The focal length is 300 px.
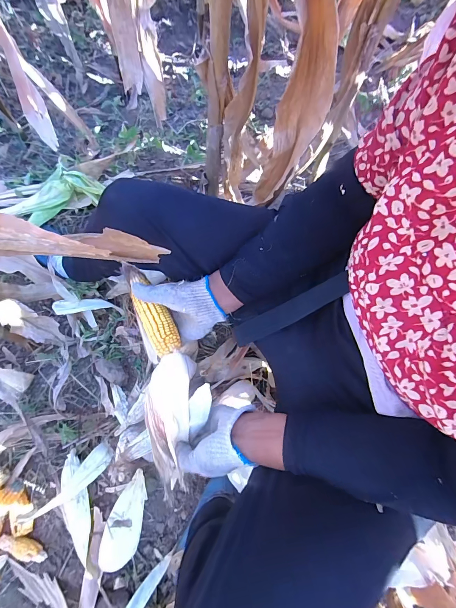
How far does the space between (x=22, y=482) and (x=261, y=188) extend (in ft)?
2.660

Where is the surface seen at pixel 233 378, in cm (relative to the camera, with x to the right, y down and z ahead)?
(0.7, 17.1, 69.2)

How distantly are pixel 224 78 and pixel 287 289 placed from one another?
0.963 ft

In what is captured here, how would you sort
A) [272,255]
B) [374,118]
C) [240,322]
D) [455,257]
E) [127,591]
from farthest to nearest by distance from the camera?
[374,118] → [127,591] → [240,322] → [272,255] → [455,257]

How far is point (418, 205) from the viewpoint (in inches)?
9.24

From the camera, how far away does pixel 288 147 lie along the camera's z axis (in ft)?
1.416

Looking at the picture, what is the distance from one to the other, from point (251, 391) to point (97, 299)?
0.443m

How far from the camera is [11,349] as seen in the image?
2.518 feet

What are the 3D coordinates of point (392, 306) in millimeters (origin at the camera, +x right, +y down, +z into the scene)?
(142, 2, 276)

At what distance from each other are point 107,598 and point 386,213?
33.61 inches

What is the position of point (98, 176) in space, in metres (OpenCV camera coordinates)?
(-0.330, -0.322, 0.728)

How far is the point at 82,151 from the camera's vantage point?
836mm

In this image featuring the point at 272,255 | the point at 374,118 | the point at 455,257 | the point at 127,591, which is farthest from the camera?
the point at 374,118

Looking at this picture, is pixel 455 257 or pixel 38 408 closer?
pixel 455 257

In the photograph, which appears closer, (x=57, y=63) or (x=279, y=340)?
(x=279, y=340)

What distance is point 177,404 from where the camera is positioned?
16.75 inches

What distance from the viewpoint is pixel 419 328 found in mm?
267

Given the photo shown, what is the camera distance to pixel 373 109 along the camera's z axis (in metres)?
0.891

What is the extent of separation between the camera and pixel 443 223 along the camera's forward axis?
233mm

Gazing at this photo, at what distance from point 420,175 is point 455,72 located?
0.196 feet

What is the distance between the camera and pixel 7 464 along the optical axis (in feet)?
2.122

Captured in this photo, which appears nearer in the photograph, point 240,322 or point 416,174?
point 416,174

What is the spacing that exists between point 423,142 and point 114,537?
80.8cm
